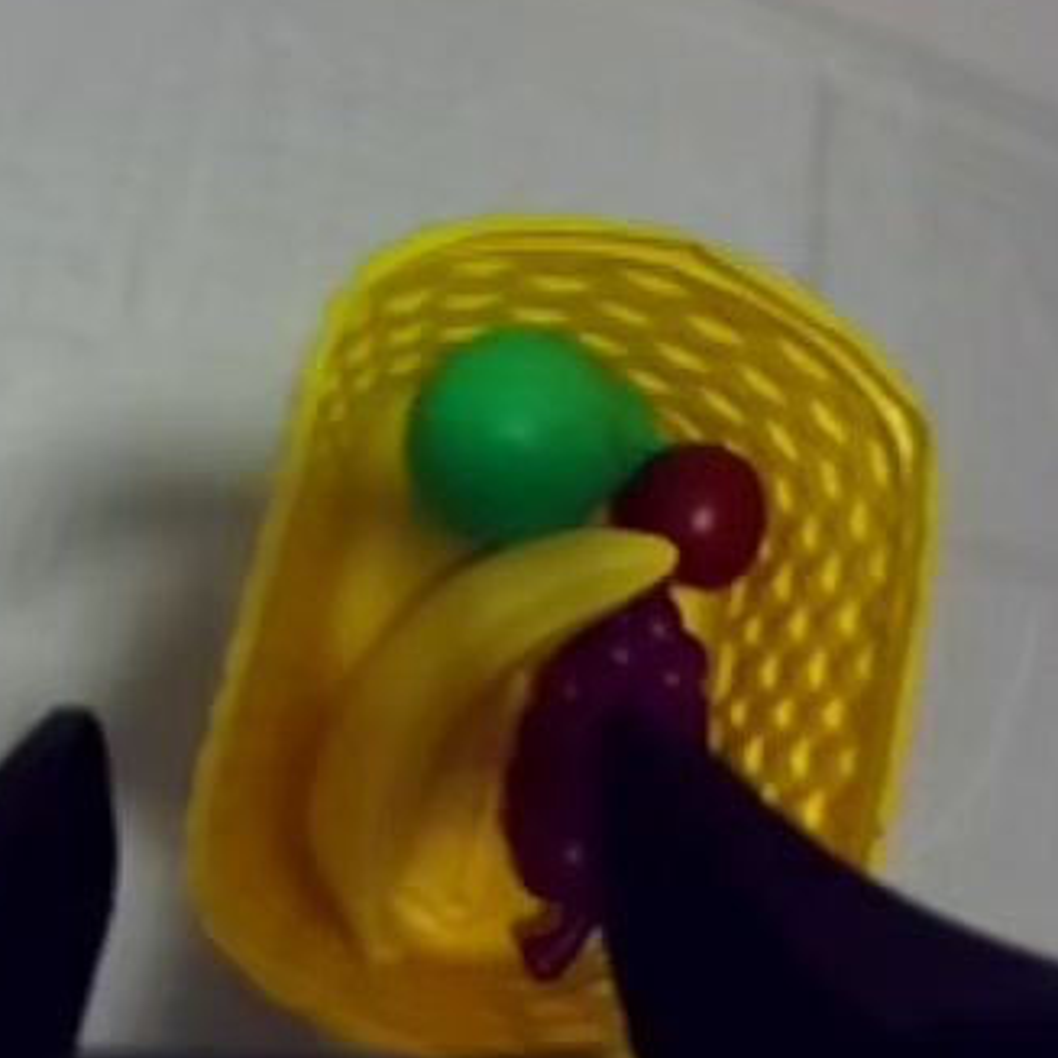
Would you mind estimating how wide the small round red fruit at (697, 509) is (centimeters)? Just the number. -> 4.4
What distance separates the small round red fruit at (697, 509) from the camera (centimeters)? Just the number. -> 36.6
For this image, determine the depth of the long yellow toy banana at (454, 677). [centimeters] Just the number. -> 34.4
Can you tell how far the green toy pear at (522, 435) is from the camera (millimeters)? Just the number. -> 348
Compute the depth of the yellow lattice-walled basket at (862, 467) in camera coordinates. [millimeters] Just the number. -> 345
